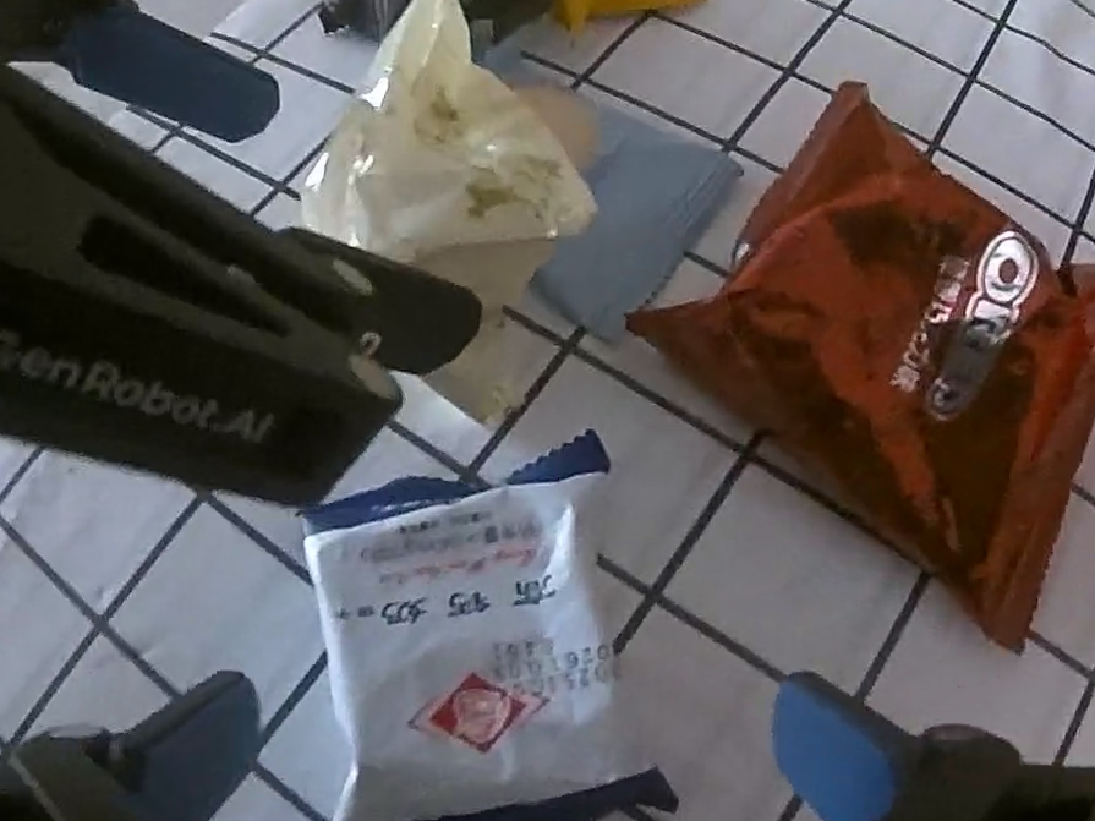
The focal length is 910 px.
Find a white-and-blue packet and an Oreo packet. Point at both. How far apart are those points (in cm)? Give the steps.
White-and-blue packet: at (472, 655), depth ≈ 16.1 cm
Oreo packet: at (920, 337), depth ≈ 16.3 cm
Gap in the image plane ≈ 10.4 cm
Depth gap = 16.3 - 16.1 = 0.2 cm
Straight-line distance = √(gap in the image plane² + depth gap²) = √(10.4² + 0.2²) = 10.4 cm
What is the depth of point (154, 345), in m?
0.08
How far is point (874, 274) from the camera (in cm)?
16.5
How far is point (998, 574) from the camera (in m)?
0.16
